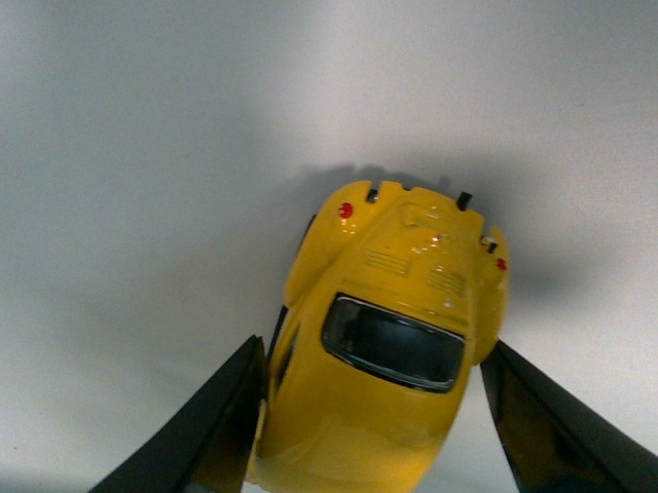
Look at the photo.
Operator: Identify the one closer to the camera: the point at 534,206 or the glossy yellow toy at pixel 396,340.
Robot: The glossy yellow toy at pixel 396,340.
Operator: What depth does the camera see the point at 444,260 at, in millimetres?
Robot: 77 mm.
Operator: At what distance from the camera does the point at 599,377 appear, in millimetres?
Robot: 116 mm.
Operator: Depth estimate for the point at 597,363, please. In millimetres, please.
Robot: 114 mm.
